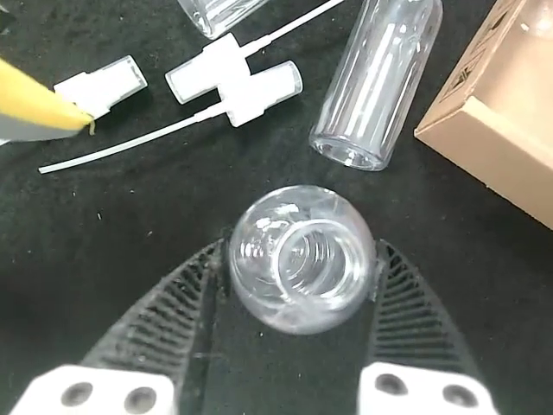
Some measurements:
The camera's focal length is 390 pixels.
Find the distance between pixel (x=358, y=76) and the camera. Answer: 206 mm.
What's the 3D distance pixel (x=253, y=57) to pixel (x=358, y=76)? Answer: 59 mm.
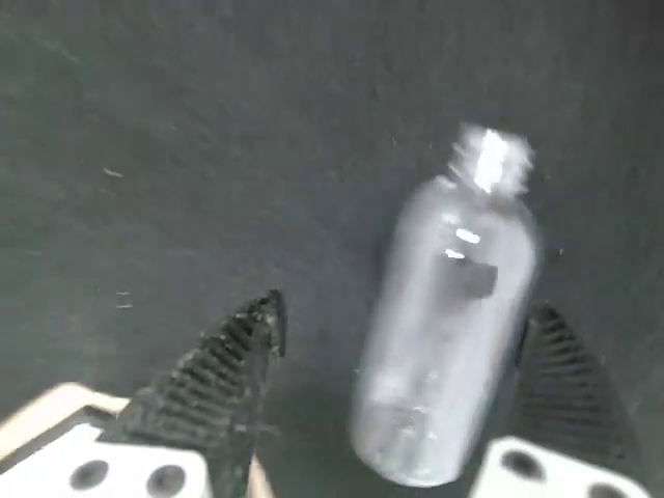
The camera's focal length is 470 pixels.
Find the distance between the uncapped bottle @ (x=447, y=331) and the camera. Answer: 175 mm.
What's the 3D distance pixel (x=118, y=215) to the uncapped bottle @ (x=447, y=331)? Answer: 123 mm.
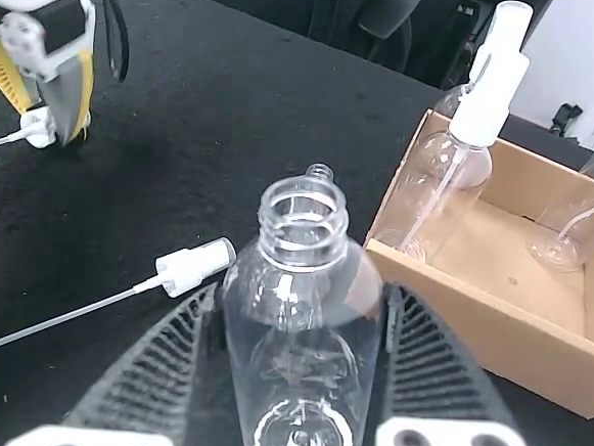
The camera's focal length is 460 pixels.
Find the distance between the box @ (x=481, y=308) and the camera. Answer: 242 mm.
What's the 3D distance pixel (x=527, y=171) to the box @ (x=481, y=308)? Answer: 152 mm.
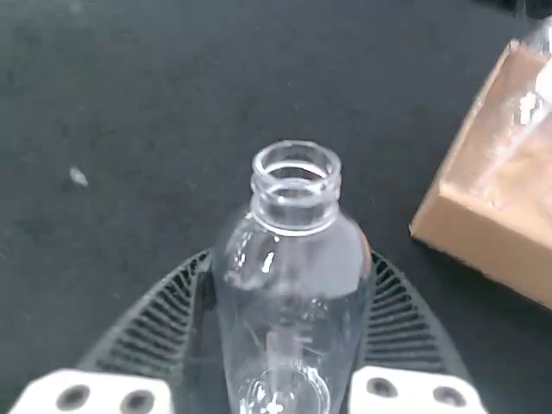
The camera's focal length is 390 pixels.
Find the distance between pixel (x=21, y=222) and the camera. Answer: 273 mm.
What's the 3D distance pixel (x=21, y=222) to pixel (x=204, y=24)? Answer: 243 mm.
